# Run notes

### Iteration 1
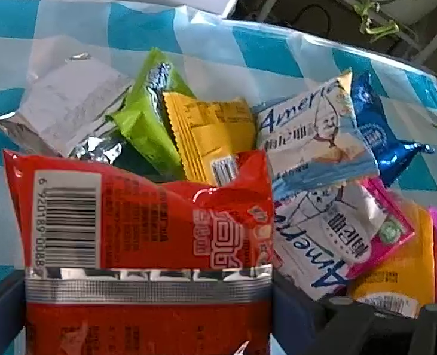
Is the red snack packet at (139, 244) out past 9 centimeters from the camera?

Yes

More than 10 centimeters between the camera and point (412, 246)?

Yes

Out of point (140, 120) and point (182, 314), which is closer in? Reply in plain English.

Point (182, 314) is in front.


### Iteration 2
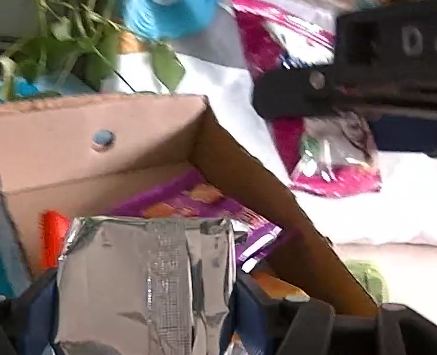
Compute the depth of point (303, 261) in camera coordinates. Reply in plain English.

Close to 31.9 centimeters.

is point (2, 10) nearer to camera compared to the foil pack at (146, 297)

No

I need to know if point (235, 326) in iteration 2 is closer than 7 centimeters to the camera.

No

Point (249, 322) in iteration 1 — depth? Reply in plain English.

12.9 centimeters or so.

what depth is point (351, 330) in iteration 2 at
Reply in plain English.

I'd estimate 9.4 centimeters.

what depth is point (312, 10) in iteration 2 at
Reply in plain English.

Somewhere near 47.5 centimeters.

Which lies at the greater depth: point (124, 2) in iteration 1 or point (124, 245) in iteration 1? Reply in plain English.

Point (124, 2) in iteration 1 is further away.

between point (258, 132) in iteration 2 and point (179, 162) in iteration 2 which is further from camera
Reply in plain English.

Point (258, 132) in iteration 2 is the farther one.

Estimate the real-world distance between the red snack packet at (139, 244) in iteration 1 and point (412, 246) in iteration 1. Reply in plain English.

Straight line: 18.1 centimeters.

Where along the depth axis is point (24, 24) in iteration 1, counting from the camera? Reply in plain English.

27.9 centimeters.

